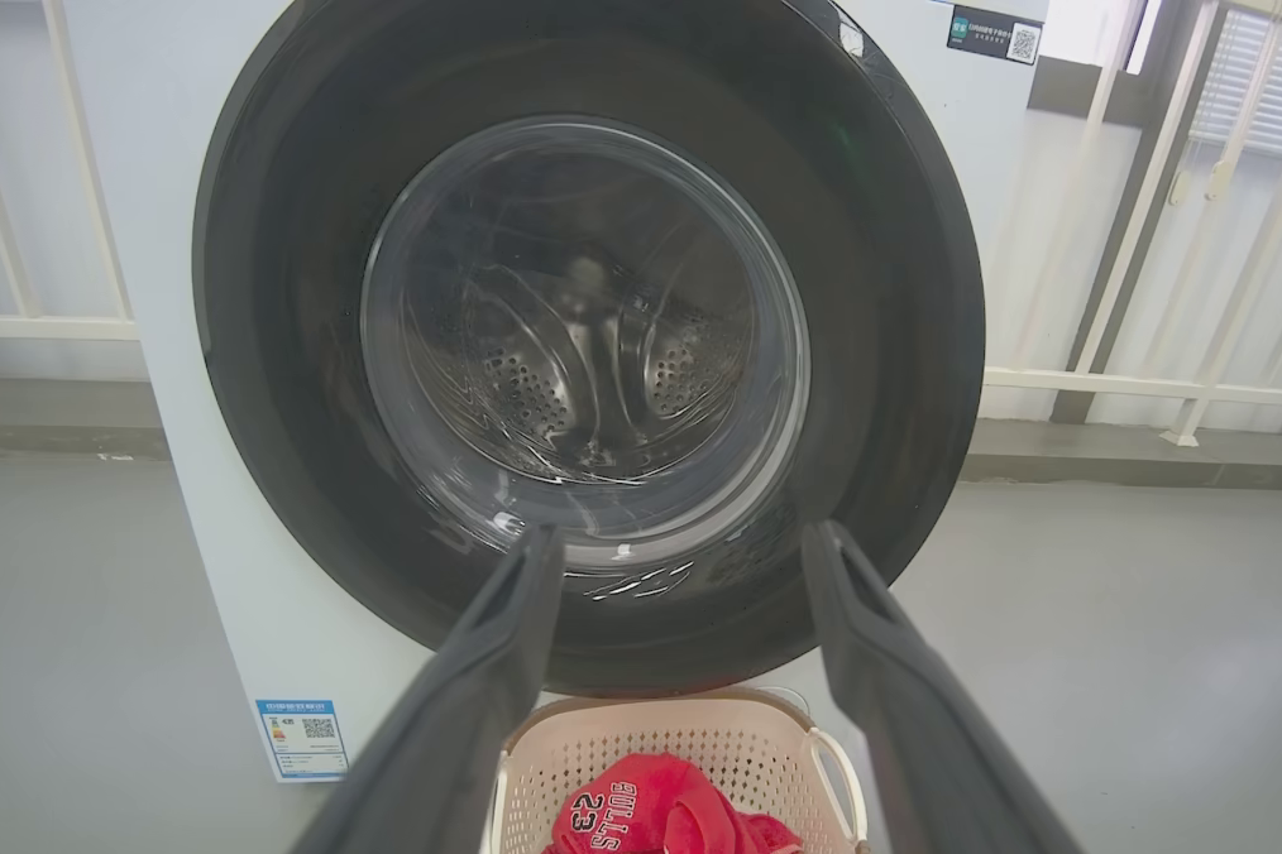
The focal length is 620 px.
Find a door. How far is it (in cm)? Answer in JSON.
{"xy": [280, 317], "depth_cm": 38.2}
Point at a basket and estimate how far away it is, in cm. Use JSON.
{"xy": [694, 745], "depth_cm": 60.4}
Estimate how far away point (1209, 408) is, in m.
1.701
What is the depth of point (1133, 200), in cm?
143.0
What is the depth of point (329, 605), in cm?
51.5
